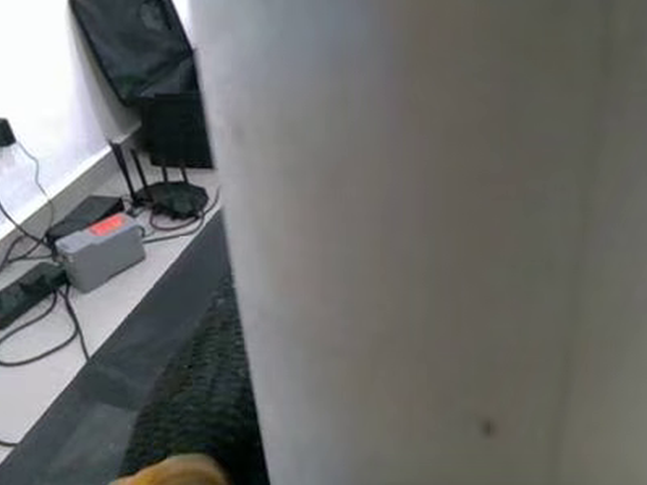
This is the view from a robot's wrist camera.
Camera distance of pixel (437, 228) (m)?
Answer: 0.047
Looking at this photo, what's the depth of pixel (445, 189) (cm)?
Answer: 4.5
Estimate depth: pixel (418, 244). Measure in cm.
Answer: 4.8
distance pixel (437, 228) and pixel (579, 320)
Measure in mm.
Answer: 13
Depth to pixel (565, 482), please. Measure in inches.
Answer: 2.2
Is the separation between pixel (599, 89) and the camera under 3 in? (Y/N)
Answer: Y
